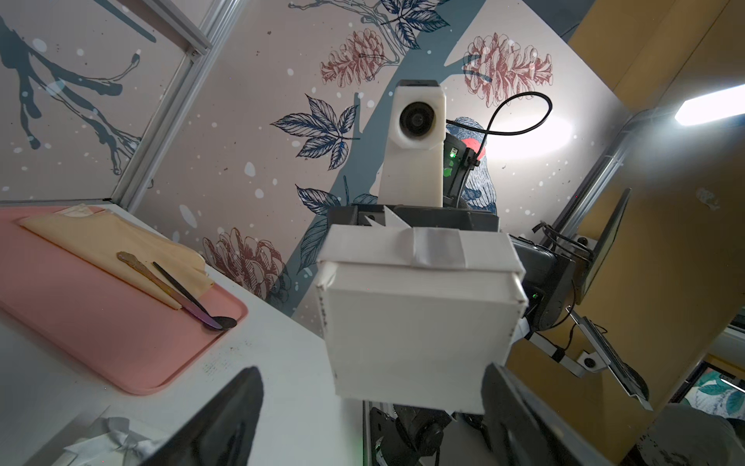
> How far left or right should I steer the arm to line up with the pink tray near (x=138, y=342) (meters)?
left by 0.330 meters
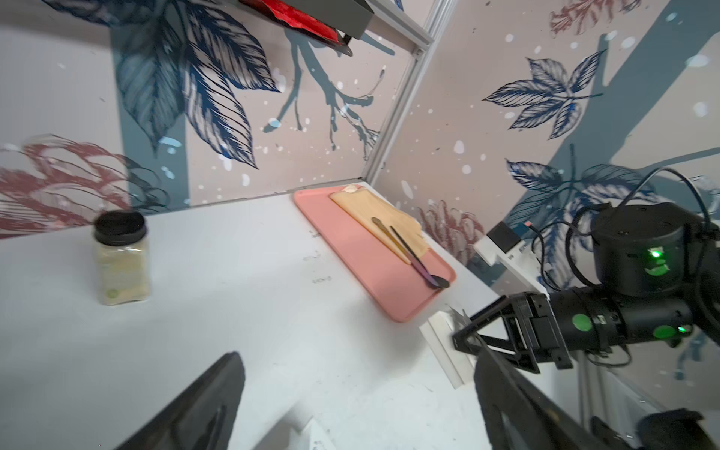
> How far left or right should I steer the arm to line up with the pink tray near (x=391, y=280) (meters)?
right by 0.069 meters
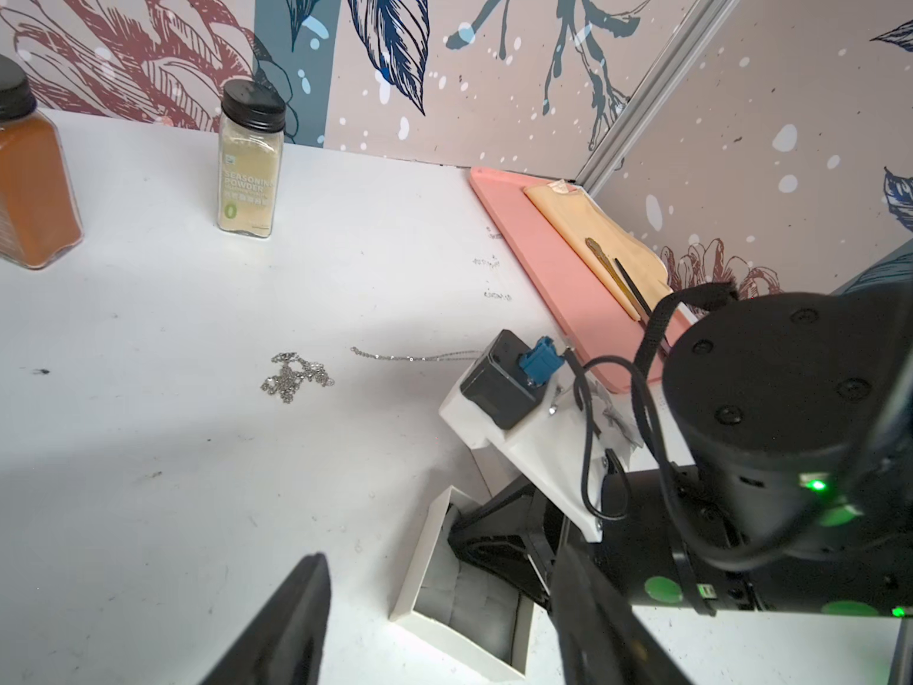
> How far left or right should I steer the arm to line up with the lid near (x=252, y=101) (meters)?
left by 0.134 meters
